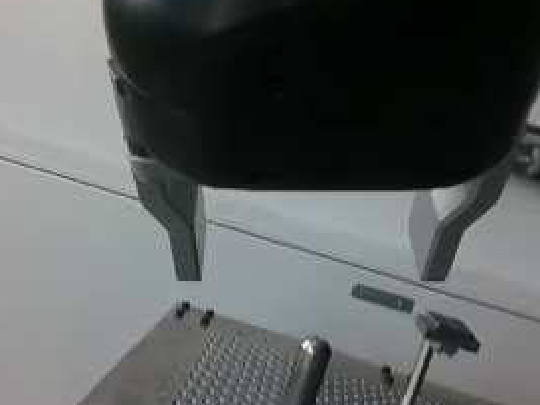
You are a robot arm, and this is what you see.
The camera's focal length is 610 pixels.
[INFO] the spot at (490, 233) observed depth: 1.35 m
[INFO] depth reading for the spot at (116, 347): 1.22 m
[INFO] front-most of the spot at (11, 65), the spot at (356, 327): the spot at (356, 327)
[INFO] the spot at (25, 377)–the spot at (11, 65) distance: 0.69 m
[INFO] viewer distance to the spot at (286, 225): 1.26 m
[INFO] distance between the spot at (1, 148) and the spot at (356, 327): 0.77 m
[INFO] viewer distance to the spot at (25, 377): 1.25 m
